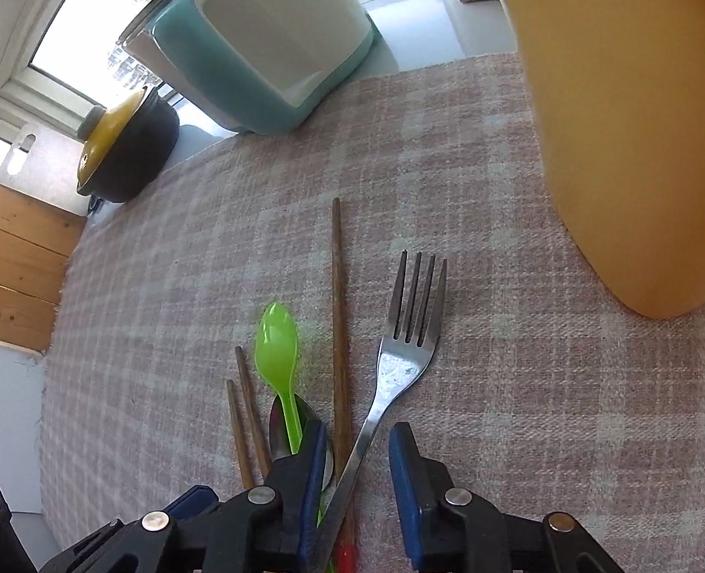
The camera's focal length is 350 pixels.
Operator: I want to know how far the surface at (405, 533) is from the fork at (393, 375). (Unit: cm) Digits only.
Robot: 7.8
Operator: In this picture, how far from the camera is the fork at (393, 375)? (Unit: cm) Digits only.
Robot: 14.4
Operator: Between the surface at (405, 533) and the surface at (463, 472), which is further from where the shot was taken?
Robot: surface at (463, 472)
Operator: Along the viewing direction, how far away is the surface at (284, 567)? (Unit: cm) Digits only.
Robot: 5.7
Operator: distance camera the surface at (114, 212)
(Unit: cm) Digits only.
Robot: 41.5
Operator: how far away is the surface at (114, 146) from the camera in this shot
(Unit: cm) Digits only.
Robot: 30.2
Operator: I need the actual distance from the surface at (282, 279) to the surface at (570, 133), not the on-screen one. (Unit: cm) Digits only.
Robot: 16.0
